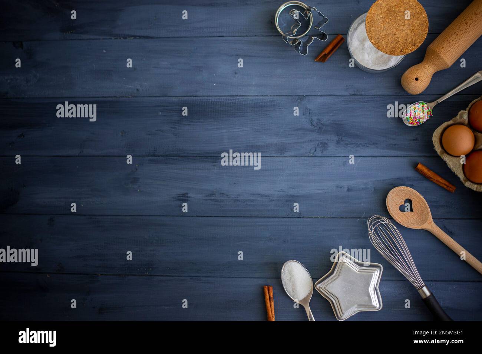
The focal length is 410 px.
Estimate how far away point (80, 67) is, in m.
0.658
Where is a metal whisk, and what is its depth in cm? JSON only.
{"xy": [401, 259], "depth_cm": 62.3}
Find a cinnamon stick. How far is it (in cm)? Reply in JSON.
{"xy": [435, 177], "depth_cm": 61.6}
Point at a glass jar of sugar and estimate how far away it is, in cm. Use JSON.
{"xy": [368, 49], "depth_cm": 61.1}
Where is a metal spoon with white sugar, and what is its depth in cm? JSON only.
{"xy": [298, 284], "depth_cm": 62.0}
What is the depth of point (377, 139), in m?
0.630
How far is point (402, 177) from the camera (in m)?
0.627
